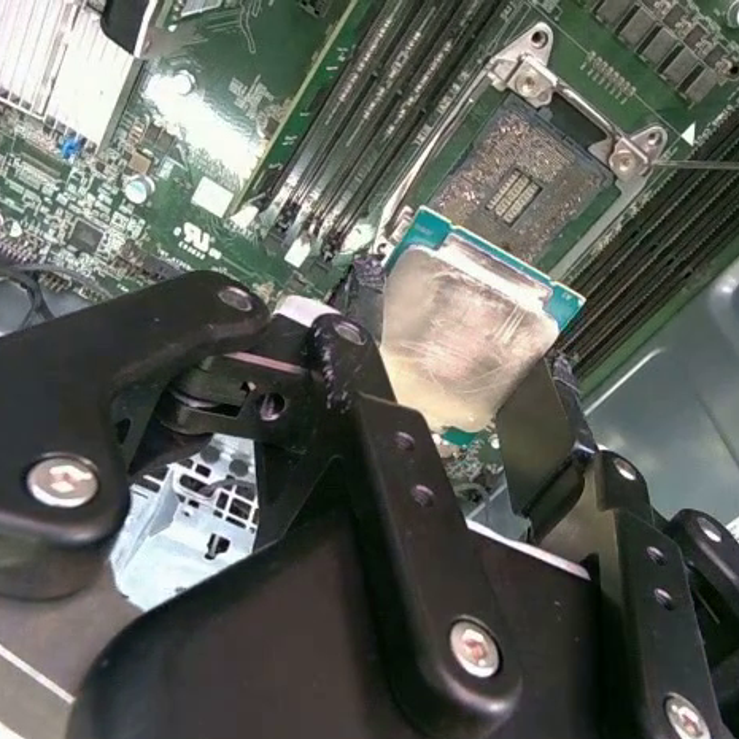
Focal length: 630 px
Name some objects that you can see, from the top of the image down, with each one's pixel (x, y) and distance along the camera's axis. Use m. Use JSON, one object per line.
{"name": "metal CPU socket", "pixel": [522, 180], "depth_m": 0.236}
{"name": "blue capacitor", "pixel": [139, 188], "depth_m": 0.243}

